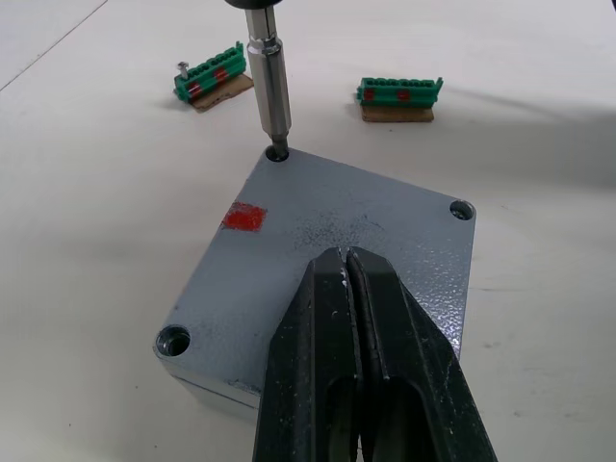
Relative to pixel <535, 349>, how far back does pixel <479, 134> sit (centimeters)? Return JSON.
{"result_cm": 7.6}

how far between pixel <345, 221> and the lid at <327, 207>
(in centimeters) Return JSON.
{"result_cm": 0.7}

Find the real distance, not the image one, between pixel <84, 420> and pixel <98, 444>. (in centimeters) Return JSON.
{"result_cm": 0.9}

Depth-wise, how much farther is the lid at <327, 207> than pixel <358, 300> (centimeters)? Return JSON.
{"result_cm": 3.0}

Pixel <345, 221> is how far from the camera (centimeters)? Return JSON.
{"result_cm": 10.8}

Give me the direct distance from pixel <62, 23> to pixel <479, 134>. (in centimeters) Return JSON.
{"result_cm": 26.6}

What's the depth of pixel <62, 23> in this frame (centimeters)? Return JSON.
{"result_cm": 23.8}

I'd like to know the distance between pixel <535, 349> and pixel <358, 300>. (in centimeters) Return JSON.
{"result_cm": 9.7}

